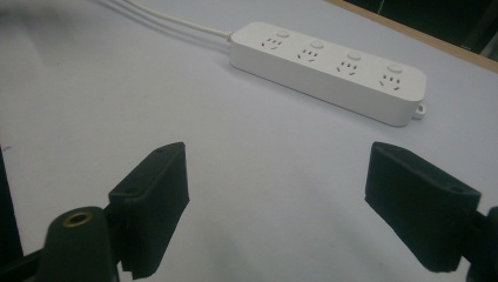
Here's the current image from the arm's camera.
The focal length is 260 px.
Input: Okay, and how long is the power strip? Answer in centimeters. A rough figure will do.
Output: 19 cm.
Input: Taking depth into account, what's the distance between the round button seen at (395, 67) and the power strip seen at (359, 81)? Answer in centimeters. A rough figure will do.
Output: 5 cm.
